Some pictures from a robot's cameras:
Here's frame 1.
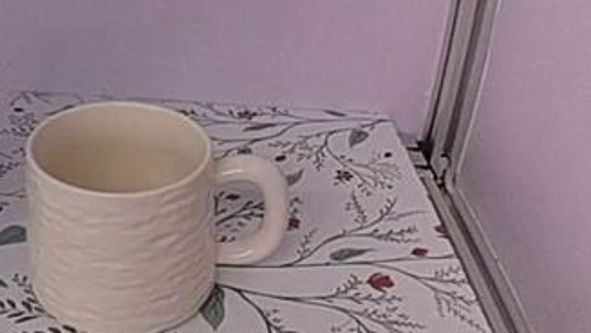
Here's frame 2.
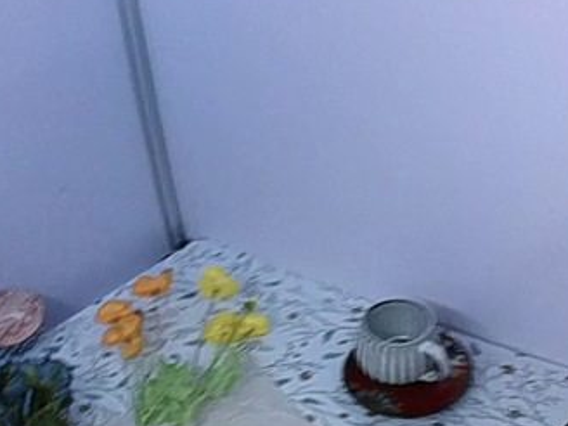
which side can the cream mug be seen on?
Right.
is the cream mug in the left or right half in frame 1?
Left.
